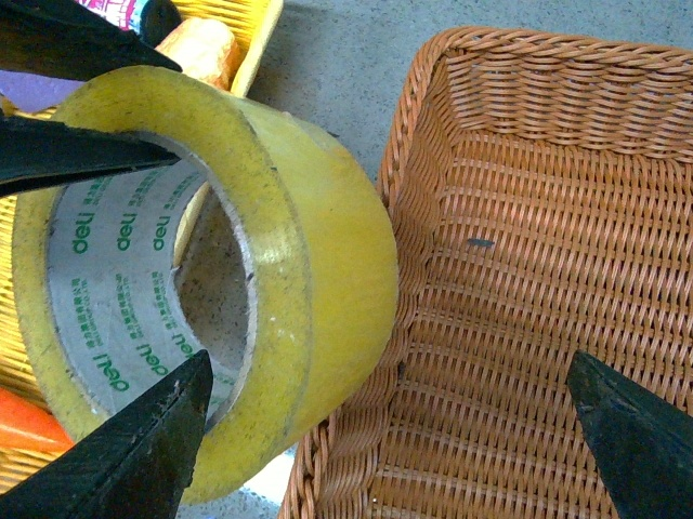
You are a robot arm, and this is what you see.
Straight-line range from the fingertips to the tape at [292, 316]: 1.0 inches.
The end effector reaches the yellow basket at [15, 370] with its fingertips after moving 8.8 inches to the left, 5.1 inches down and 5.1 inches forward.
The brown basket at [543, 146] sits 9.7 inches from the gripper's fingertips.
